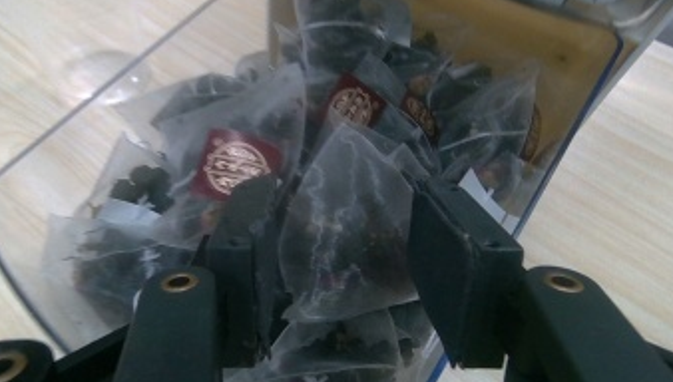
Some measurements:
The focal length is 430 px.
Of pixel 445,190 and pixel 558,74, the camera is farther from pixel 558,74.
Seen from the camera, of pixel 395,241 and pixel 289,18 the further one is pixel 289,18.
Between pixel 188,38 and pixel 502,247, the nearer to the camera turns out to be pixel 502,247.
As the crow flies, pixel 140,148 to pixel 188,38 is 40 mm.
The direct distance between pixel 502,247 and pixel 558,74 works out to 100 mm.
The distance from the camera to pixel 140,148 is 139 mm.
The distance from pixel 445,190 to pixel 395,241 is 17 mm.
